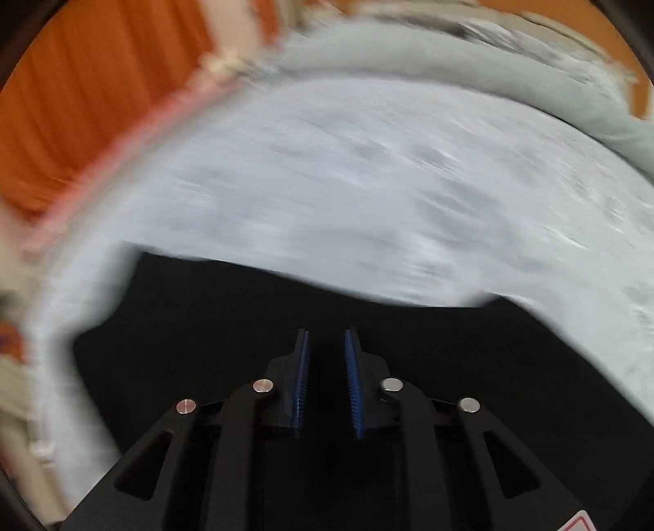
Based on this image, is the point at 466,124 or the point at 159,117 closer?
the point at 466,124

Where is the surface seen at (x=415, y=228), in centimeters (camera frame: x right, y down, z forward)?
(6.8, -3.7, 18.9)

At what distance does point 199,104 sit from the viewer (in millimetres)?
1140

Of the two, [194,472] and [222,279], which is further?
[222,279]

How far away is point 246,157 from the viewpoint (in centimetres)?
31.0

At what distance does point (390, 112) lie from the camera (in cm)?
33.8

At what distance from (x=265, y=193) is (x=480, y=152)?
25.9cm

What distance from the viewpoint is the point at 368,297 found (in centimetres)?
16.2

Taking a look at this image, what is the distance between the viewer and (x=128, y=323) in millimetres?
159

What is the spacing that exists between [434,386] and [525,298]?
0.10 meters

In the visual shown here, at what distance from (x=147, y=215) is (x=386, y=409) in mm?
365

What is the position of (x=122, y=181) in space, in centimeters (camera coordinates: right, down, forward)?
(-48.8, -22.3, 42.3)

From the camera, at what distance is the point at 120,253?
0.25 meters

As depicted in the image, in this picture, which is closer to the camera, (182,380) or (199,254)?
(182,380)

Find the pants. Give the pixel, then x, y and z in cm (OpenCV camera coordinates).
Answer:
(204, 326), at (-7.9, 3.3, 14.5)

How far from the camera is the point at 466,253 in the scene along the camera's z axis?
0.552 ft

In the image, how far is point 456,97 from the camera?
1.251 feet

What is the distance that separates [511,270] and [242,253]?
0.698ft
